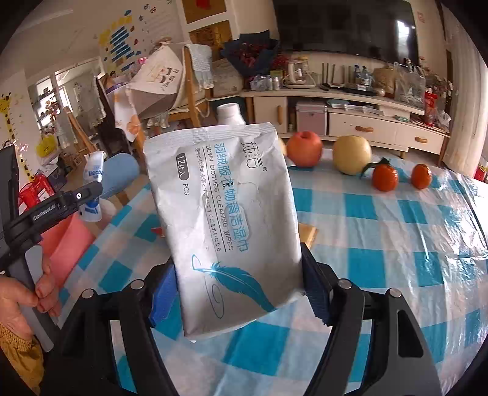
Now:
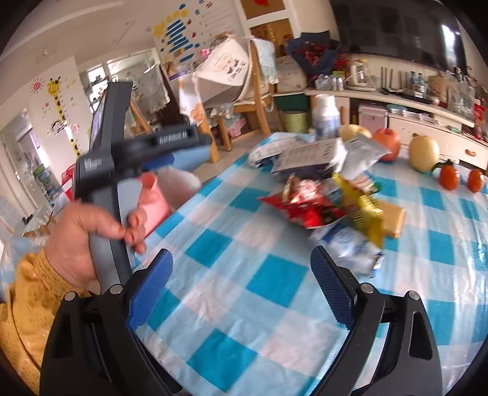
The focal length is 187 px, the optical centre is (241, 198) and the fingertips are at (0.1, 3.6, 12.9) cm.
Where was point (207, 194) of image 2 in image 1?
[118, 223]
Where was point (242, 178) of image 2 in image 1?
[149, 203]
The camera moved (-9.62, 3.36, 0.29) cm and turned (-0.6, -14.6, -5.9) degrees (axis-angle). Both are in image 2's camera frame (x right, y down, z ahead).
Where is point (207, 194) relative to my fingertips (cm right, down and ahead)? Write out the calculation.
In image 1: (118, 223)
Lens distortion: too large to triangulate
Estimated depth: about 36.6 cm
Right of the camera = (x - centre x) * depth / focal length = (207 - 241) * 36.6 / 187 = -6.7 cm
Down from the camera = (y - centre y) * depth / focal length = (194 - 198) * 36.6 / 187 = -0.8 cm
From the fingertips = (right, down, depth) - fingertips = (-6.7, -0.8, 36.6) - (0.1, 3.6, 12.9) = (-6.8, -4.4, 23.7) cm
If I closed now, would that point be between the fingertips? no
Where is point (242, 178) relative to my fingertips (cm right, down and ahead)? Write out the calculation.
In image 1: (149, 203)
Lens distortion: too large to triangulate
Estimated depth: about 38.5 cm
Right of the camera = (x - centre x) * depth / focal length = (242 - 241) * 38.5 / 187 = 0.2 cm
Down from the camera = (y - centre y) * depth / focal length = (178 - 198) * 38.5 / 187 = -4.1 cm
From the fingertips = (right, down, depth) - fingertips = (0.2, -4.1, 38.5) - (0.1, 3.6, 12.9) = (0.1, -7.7, 25.6) cm
If I closed now, would that point be between the fingertips? no
